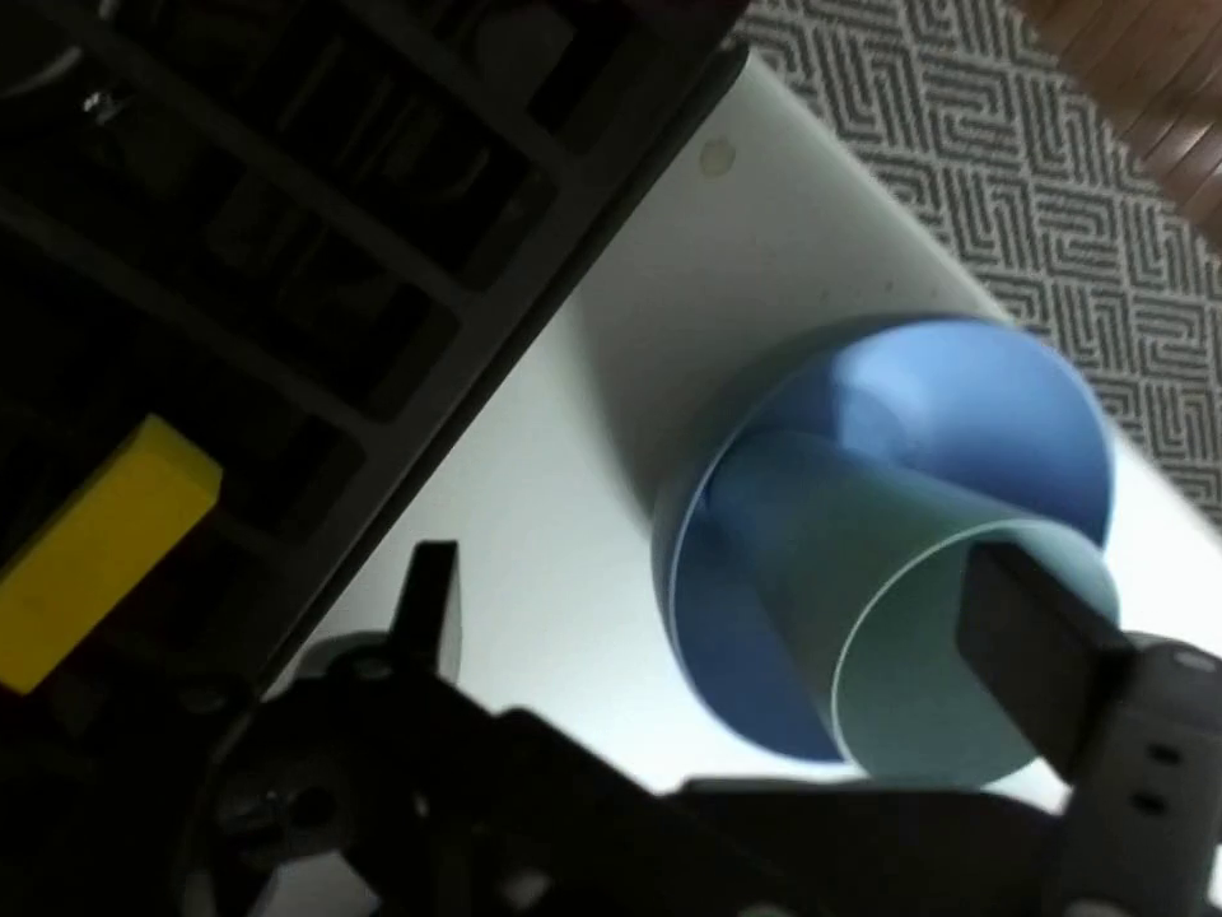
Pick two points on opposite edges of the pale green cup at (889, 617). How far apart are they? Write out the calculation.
Actual span ≈ 8.2 cm
Edges: (842, 753), (937, 481)
Span in the image = √((937 - 842)² + (753 - 481)²) = 288 px
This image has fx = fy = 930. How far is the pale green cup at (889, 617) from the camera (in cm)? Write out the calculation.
Distance = focal length · actual span / span in the image = 930 · 8.2 / 288 = 26.5 cm
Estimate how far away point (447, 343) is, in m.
0.288
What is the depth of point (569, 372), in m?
0.336
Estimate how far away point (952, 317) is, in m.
0.287
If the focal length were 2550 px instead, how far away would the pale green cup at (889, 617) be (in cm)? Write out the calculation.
Distance = focal length · actual span / span in the image = 2550 · 8.2 / 288 = 72.6 cm
